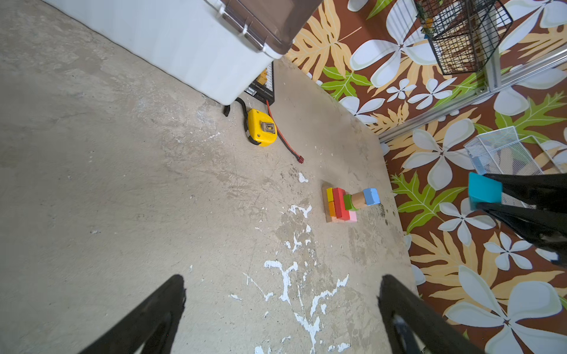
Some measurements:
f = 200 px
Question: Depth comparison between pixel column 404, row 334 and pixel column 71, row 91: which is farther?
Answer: Pixel column 71, row 91.

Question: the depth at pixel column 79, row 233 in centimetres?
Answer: About 17.7 centimeters.

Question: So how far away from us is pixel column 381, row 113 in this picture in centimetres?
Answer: About 80.8 centimeters.

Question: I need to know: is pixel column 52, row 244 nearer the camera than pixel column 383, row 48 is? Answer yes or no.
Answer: Yes.

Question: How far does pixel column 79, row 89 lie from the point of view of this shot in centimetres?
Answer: About 20.8 centimeters.

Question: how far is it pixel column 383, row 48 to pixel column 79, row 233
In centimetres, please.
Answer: About 72.2 centimeters.

